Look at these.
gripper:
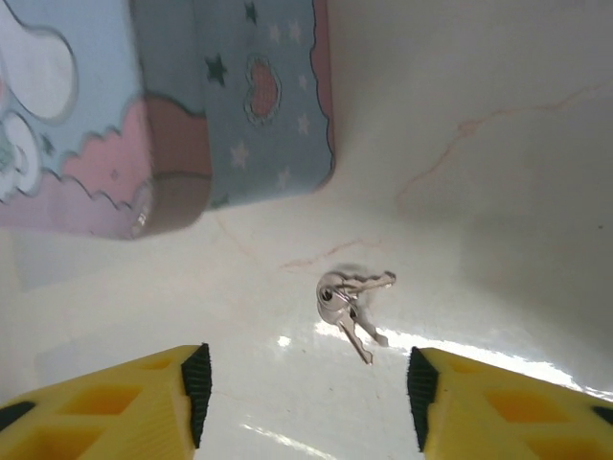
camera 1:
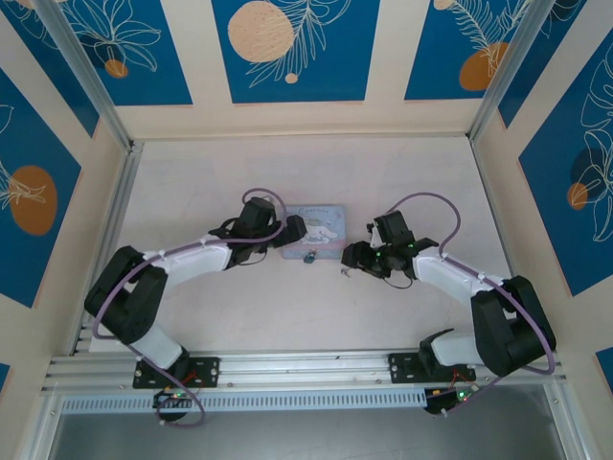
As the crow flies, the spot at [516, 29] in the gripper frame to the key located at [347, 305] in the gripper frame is 10 cm.
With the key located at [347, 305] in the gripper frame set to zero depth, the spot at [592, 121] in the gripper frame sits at -5 cm.
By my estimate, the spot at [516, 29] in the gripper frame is 9 cm from the camera.
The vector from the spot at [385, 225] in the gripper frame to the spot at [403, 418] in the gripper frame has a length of 7 cm.
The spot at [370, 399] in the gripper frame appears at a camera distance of 14 cm.
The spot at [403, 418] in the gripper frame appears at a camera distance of 13 cm.
